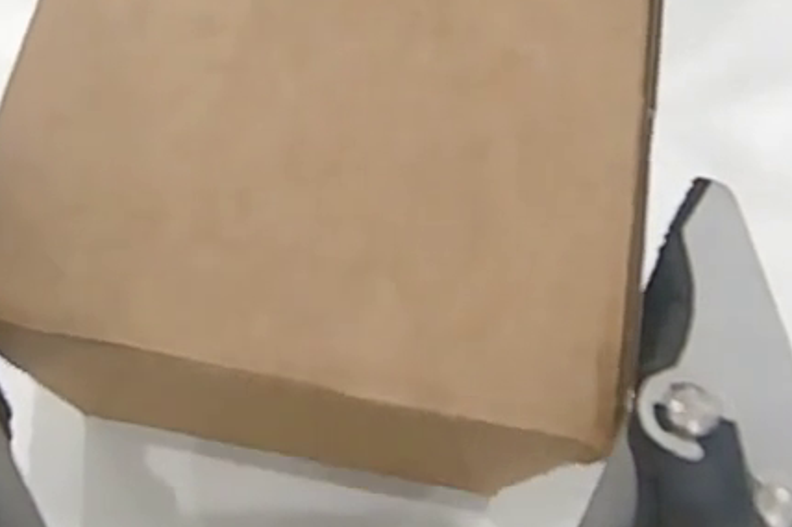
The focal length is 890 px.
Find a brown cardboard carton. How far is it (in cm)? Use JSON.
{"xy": [315, 178], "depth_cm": 10.4}
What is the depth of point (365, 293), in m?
0.096
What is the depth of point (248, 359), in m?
0.093
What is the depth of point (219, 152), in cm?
10.6
